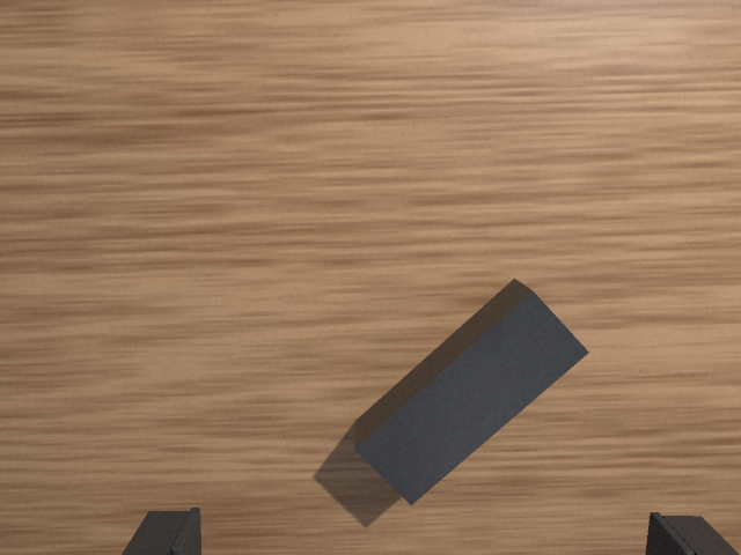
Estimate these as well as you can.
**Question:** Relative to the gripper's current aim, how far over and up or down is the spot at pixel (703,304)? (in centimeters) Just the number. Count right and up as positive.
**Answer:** (14.3, 2.8)

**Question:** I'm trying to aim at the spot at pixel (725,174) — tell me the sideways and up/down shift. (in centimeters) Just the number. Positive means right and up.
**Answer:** (14.7, 8.7)

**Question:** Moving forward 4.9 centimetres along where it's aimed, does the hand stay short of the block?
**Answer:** yep

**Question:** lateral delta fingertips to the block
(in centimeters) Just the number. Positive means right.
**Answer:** 2.9

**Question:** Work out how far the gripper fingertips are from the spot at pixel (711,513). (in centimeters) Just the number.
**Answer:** 22.0

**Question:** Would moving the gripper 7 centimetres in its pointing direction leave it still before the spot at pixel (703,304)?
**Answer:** yep

